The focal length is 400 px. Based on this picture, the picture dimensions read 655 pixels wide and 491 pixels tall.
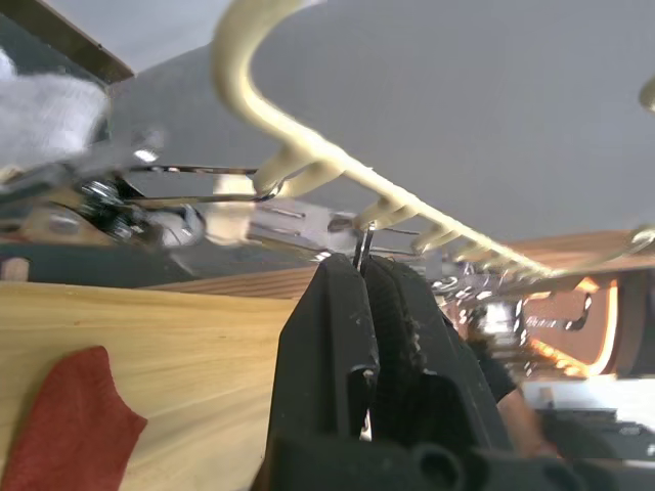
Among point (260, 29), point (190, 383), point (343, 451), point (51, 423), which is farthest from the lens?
point (190, 383)

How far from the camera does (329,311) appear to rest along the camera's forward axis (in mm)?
69

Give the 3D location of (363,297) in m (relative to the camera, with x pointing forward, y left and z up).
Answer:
(0.074, -0.006, -0.009)

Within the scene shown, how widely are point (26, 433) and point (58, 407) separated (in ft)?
0.067

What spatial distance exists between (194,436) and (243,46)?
13.93 inches

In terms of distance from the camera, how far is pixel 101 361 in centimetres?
28.8

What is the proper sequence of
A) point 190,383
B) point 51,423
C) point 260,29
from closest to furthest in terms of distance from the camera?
point 260,29 < point 51,423 < point 190,383

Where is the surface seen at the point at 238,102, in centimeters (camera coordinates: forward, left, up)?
(8.4, 1.9, 3.0)

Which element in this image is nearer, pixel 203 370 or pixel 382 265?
pixel 382 265

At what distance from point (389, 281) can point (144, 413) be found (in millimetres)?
304

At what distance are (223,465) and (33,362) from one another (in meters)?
0.195

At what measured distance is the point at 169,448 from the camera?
0.324 meters

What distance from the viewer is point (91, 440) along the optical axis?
0.269 m

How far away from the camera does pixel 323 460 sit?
0.050m

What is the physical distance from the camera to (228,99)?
0.278ft

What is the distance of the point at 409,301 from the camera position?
7.4 centimetres

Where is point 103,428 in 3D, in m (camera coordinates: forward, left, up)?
(0.278, 0.156, -0.125)

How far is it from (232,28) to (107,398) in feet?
0.958

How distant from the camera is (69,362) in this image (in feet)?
0.883

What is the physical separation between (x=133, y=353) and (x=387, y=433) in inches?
11.86

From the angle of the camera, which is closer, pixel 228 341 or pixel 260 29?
pixel 260 29

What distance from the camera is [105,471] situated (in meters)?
0.273

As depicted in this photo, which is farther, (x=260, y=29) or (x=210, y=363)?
(x=210, y=363)
